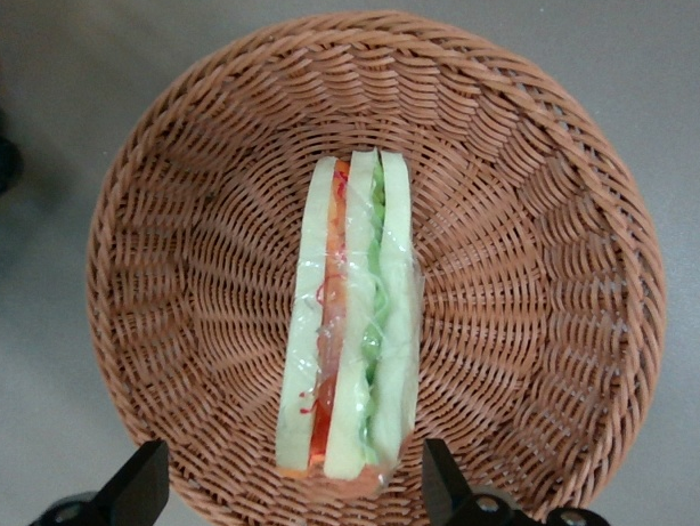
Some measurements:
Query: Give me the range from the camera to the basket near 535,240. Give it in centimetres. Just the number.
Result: 24.1
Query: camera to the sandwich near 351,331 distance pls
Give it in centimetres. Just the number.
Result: 16.7
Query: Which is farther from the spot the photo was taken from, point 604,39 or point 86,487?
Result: point 86,487
